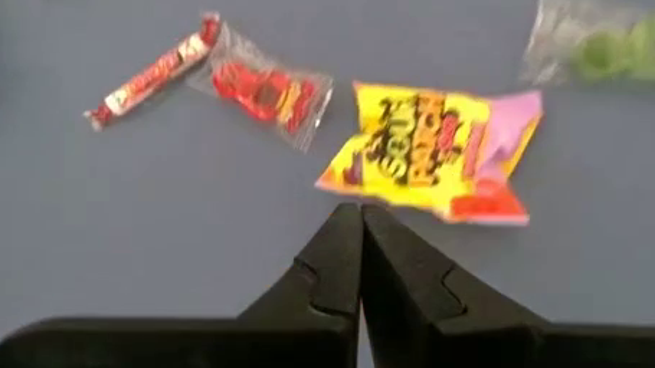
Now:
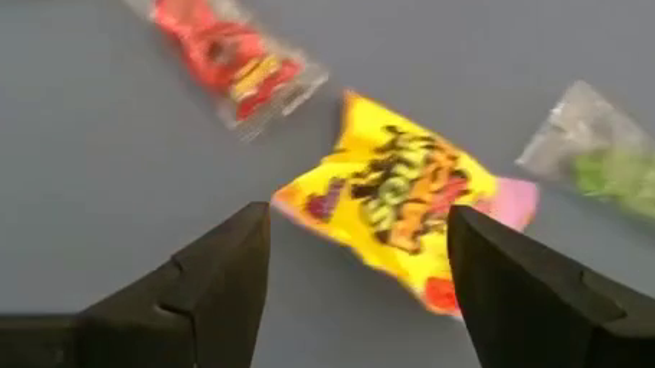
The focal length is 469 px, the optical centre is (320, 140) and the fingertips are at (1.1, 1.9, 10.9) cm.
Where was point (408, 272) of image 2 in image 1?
[431, 200]
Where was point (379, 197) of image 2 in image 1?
[388, 154]
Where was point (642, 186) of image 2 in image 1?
[648, 51]
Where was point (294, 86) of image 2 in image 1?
[318, 98]
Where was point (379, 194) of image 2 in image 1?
[388, 152]
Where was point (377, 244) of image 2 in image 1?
[400, 187]
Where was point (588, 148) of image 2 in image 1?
[580, 40]
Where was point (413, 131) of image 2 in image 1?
[401, 96]
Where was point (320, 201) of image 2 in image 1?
[351, 172]
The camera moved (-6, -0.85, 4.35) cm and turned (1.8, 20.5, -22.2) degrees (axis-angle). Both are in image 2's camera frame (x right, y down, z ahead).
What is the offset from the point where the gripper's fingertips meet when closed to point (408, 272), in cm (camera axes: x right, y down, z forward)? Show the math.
Match in image 1: (431, 200)
Lens distortion: small
Corrected for the turn = (431, 200) rotated by (-1.8, -20.5, 22.2) degrees = (232, 219)
Parallax in x = 232 - 408 = -176 px
Pixels from centre = 232 - 320 = -88 px
Depth = (focal length · move right - pixels from centre · move ahead) / parallax = (469 · (-6) - (-88) · 4.35) / (-176) = (-2814 - (-382.8)) / (-176) = -2431.2 / (-176) = 13.8 cm
Right of the camera = (x - centre x) · depth / focal length = (408 - 320) · 13.8 / 469 = 2.6 cm
Down from the camera = (y - centre y) · depth / focal length = (272 - 140) · 13.8 / 469 = 3.9 cm
Offset = (right, down, depth) - fingertips = (2.6, 3.9, 13.8) - (1.1, 1.9, 10.9) = (1.5, 2.0, 2.9) cm
Would the fingertips close on that exact spot? no
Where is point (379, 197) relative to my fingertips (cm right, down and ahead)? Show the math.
Match in image 1: (388, 154)
Lens distortion: small
Corrected for the turn = (388, 154) rotated by (-1.8, -20.5, 22.2) degrees = (209, 161)
Parallax in x = 209 - 379 = -170 px
Pixels from centre = 209 - 320 = -111 px
Depth = (focal length · move right - pixels from centre · move ahead) / parallax = (469 · (-6) - (-111) · 4.35) / (-170) = (-2814 - (-482.85)) / (-170) = -2331.15 / (-170) = 13.7 cm
Right of the camera = (x - centre x) · depth / focal length = (379 - 320) · 13.7 / 469 = 1.7 cm
Down from the camera = (y - centre y) · depth / focal length = (197 - 140) · 13.7 / 469 = 1.7 cm
Offset = (right, down, depth) - fingertips = (1.7, 1.7, 13.7) - (1.1, 1.9, 10.9) = (0.6, -0.2, 2.8) cm
Would the fingertips close on that exact spot? no
